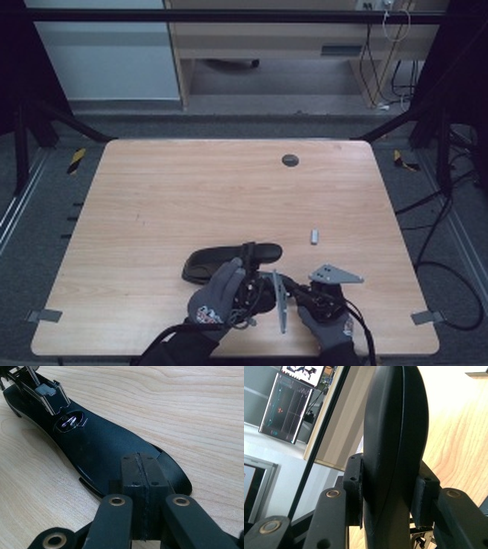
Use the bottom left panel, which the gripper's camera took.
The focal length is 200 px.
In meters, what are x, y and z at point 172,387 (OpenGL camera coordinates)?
(0.047, 0.065, -0.186)

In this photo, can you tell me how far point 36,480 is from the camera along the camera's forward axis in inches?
6.13

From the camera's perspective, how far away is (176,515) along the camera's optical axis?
2.45 inches

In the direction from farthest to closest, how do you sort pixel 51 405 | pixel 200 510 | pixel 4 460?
pixel 4 460, pixel 51 405, pixel 200 510

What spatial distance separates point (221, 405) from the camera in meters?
0.156

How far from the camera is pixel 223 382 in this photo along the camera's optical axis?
0.565ft

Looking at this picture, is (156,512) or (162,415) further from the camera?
(162,415)

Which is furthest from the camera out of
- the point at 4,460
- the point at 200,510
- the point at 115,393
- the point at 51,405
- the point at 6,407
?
the point at 6,407

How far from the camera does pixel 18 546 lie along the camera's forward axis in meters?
0.125

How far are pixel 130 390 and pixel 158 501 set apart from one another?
15.1 centimetres

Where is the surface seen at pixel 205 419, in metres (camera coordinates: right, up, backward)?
(0.064, 0.029, -0.151)

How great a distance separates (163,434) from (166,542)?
0.097 meters

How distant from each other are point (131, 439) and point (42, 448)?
0.091m

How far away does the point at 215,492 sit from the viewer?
11.6 centimetres

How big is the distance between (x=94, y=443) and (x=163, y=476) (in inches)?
2.83

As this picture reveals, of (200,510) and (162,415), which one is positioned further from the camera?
(162,415)

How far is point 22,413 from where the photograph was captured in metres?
0.190

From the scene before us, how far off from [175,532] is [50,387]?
0.473 ft

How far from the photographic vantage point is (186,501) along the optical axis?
70mm

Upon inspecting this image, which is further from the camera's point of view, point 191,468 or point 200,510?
point 191,468

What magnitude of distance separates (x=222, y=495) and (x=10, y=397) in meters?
0.214

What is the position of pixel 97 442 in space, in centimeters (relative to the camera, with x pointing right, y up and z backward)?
(-1.8, 1.1, -14.1)

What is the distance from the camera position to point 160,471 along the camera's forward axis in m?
0.086
